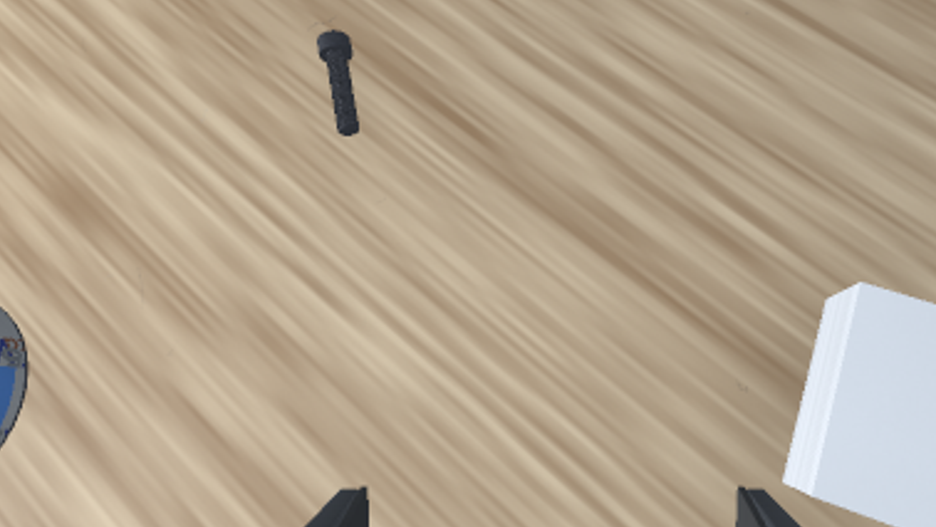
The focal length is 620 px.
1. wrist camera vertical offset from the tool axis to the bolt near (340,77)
9.3 centimetres up
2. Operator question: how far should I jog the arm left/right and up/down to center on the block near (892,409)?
6.7 centimetres to the right, 2.3 centimetres up
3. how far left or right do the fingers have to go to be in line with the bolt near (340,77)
5.9 centimetres to the left
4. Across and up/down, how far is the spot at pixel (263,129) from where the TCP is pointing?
8.4 centimetres to the left, 7.9 centimetres up
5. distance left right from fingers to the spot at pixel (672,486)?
2.8 centimetres to the right
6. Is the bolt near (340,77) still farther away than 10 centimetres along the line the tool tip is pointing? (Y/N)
N
